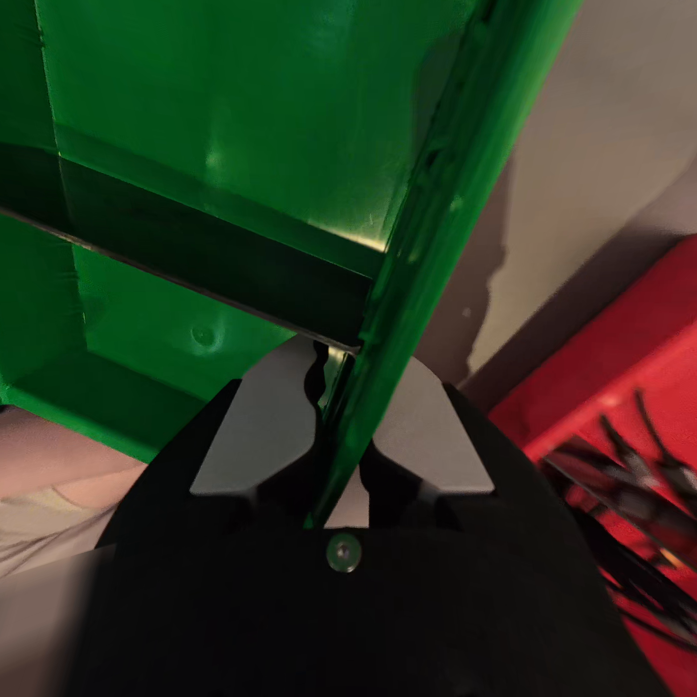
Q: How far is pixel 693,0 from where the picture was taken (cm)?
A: 14.6 centimetres
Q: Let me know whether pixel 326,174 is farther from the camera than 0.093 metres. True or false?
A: true
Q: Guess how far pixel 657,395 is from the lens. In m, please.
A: 0.199 metres
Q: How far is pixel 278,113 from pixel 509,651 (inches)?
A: 6.8 inches
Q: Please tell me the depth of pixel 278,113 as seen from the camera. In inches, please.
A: 4.9 inches
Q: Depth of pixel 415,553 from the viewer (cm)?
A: 5.0 centimetres
